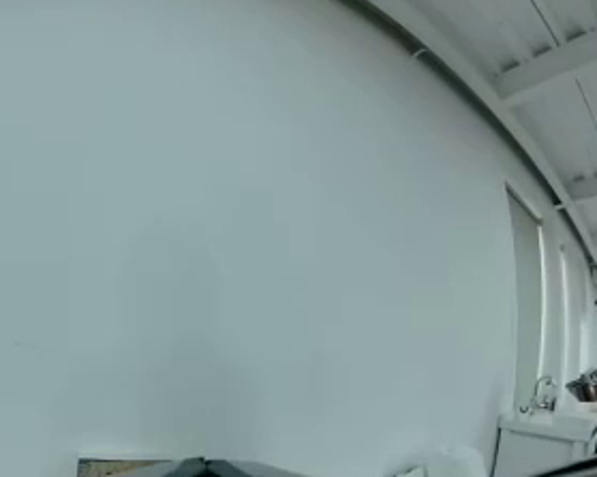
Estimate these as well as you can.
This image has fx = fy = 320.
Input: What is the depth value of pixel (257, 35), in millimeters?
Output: The camera is 1113 mm from pixel (257, 35).
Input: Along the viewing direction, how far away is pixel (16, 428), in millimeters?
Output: Maybe 402 mm.
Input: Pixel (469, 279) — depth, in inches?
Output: Estimated at 61.7 in.
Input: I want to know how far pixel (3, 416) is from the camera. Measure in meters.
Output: About 0.393 m from the camera.
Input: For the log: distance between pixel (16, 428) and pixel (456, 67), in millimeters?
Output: Just about 2514 mm.
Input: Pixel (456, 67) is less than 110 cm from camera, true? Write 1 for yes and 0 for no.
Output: 0
